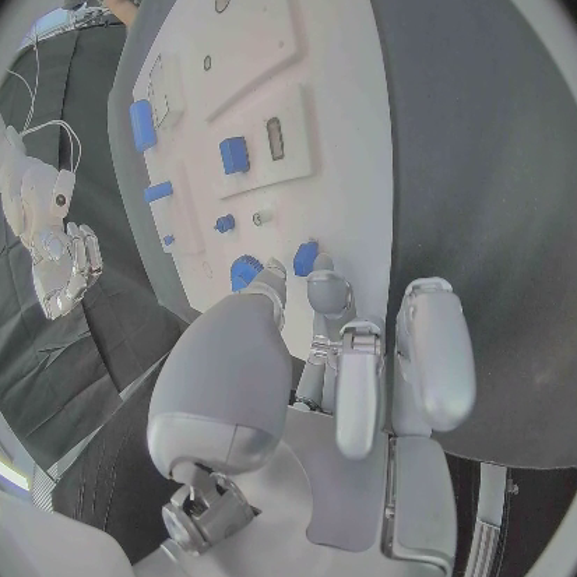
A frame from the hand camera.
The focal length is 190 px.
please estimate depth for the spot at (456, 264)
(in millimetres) 97
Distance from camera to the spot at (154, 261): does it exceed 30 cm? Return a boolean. True
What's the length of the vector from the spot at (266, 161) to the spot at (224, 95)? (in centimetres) 6.7
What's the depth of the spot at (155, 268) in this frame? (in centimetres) 50.0
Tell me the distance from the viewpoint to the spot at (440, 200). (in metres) 0.091
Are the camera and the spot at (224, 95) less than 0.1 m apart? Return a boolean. False
